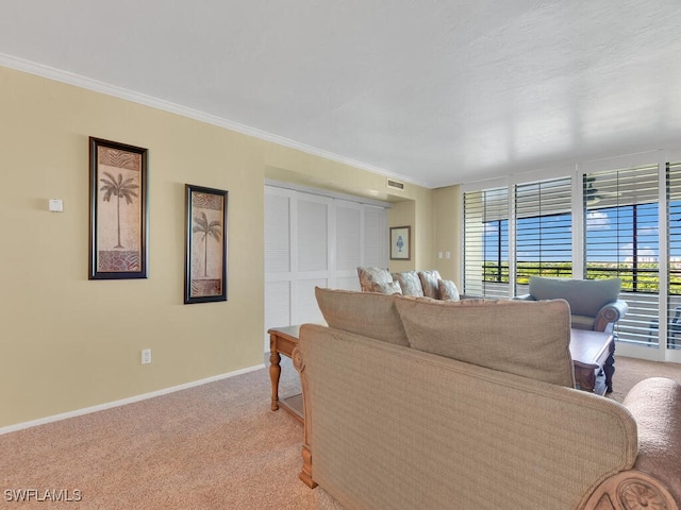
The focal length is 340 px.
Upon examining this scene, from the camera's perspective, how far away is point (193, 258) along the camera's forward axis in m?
2.98

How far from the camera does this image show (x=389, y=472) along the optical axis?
4.11 ft

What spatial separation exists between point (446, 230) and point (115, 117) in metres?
4.84

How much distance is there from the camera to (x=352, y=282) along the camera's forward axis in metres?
5.40

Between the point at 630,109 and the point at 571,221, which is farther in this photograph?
the point at 571,221

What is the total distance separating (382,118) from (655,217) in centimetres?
337

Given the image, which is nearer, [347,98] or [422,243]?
[347,98]

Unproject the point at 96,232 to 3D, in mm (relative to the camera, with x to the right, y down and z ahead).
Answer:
(-1773, -166, 2463)

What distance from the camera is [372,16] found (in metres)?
1.79

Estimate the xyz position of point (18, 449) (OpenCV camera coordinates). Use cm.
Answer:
(-188, 114, 198)

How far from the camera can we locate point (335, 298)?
157 centimetres

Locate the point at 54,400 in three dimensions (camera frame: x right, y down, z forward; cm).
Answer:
(-197, 100, 234)

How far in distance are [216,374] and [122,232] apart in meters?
1.49

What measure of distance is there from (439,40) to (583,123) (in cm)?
207

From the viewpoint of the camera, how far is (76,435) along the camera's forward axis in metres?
2.15

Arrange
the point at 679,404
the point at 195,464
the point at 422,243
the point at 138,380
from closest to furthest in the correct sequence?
the point at 679,404, the point at 195,464, the point at 138,380, the point at 422,243

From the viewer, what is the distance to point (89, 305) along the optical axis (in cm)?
248

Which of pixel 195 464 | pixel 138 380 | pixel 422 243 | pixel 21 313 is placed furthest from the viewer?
pixel 422 243

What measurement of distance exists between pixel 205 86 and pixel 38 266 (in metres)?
1.70

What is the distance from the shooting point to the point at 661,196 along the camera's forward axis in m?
3.81

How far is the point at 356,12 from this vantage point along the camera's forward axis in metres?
1.76

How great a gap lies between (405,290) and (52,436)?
339 cm
